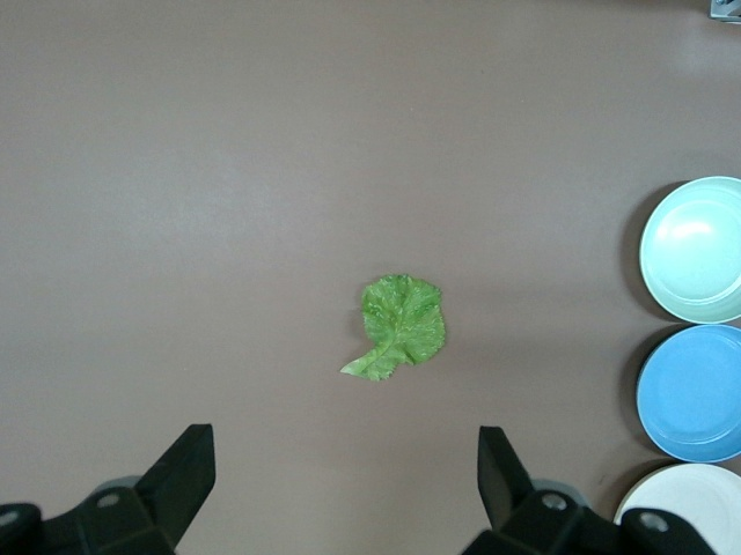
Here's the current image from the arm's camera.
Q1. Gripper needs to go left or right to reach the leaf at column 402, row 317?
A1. Right

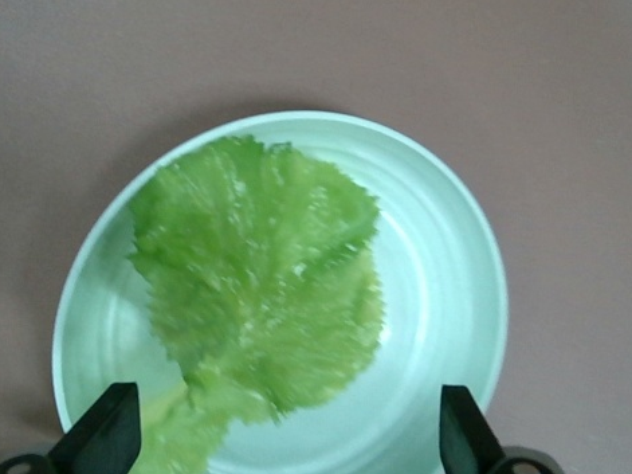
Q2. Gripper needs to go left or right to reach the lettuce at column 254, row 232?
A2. Left

